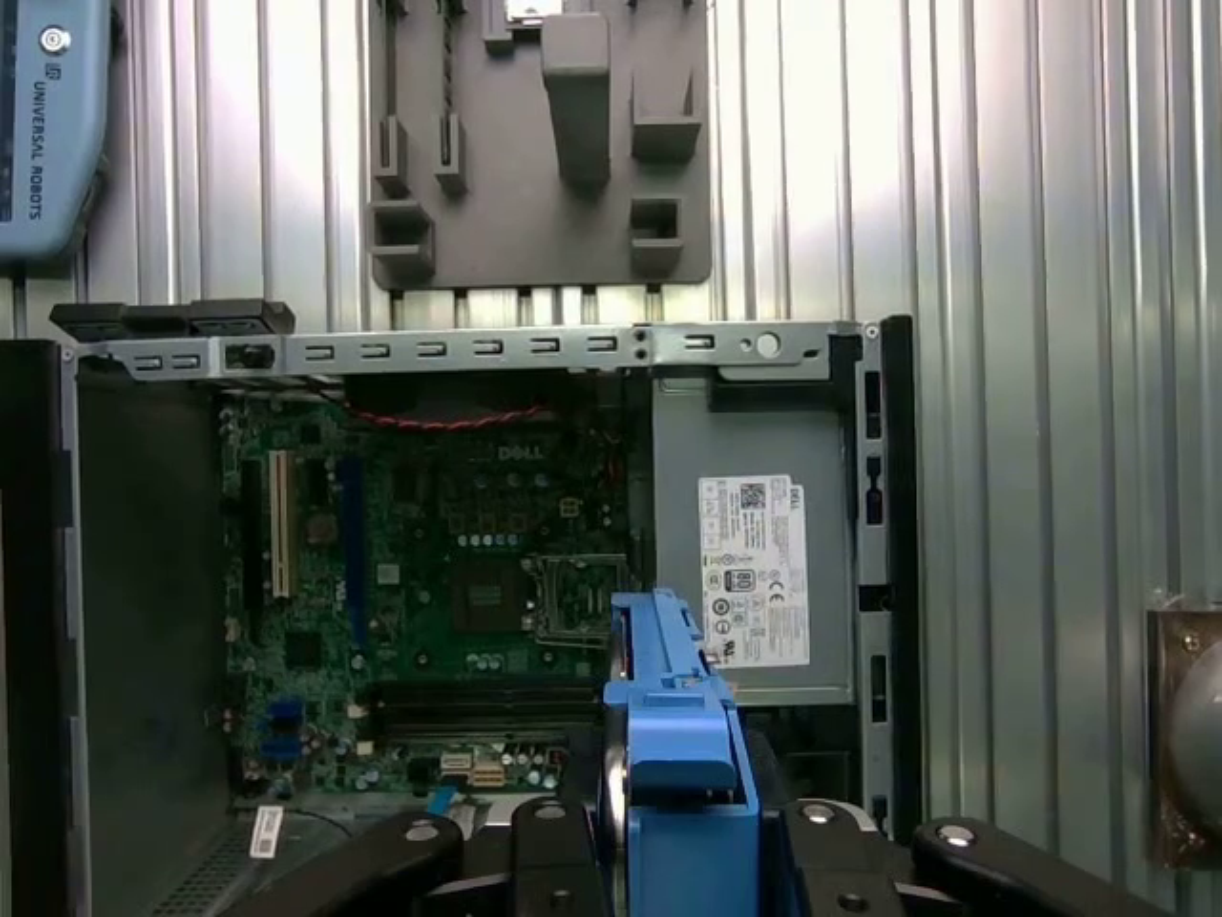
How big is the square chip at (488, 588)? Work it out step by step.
Real size ≈ 4.3 cm
Opposite edges: (488, 558), (488, 631)
Apparent size = 631 − 558 = 73 px
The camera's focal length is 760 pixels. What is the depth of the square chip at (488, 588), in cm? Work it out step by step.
Depth = focal length × real size ÷ apparent size = 760 × 4.3 ÷ 73 = 44.8 cm
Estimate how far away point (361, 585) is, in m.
0.447
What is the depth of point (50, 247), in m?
0.439
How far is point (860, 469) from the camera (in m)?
0.298
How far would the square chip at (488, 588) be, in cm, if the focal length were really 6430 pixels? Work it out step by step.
Depth = focal length × real size ÷ apparent size = 6430 × 4.3 ÷ 73 = 378.8 cm
